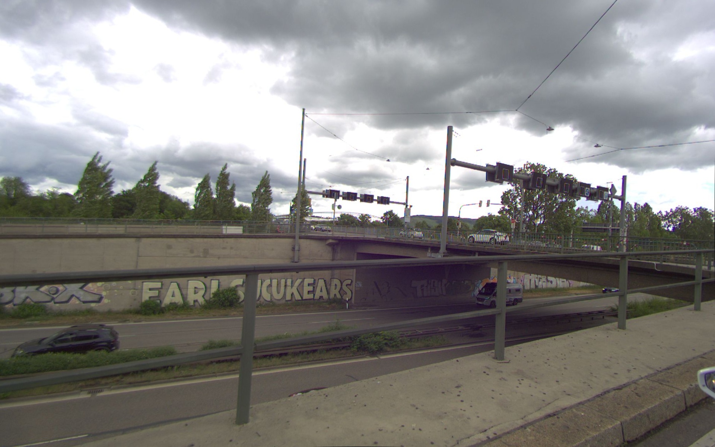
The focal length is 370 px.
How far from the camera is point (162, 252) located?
1171 inches

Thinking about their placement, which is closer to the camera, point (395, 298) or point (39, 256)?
point (39, 256)

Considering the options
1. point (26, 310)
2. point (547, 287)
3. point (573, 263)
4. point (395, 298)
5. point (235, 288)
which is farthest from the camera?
point (547, 287)

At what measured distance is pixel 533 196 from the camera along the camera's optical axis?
260ft

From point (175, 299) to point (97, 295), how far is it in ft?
17.3

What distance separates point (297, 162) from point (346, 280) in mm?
12575

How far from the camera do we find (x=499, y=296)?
41.4 m

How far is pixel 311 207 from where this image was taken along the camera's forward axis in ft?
180

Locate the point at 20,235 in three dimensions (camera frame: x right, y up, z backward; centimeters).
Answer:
(-2354, -60, -2538)

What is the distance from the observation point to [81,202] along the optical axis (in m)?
35.1

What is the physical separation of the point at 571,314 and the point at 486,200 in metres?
25.8

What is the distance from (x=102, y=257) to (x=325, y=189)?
3310 cm

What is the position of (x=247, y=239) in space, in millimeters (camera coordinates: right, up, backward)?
(-10197, -1129, -33111)

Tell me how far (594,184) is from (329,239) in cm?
2579

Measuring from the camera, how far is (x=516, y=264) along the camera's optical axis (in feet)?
72.5

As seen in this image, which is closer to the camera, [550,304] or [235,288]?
[235,288]

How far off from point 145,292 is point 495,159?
2888 centimetres

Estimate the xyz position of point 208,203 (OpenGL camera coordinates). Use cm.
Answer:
(-1938, 271, -4687)

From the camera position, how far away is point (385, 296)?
40627mm

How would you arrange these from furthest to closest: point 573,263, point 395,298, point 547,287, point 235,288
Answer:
point 547,287 > point 395,298 > point 235,288 > point 573,263

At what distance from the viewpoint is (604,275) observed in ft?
57.9

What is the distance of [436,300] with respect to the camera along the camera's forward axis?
4100cm
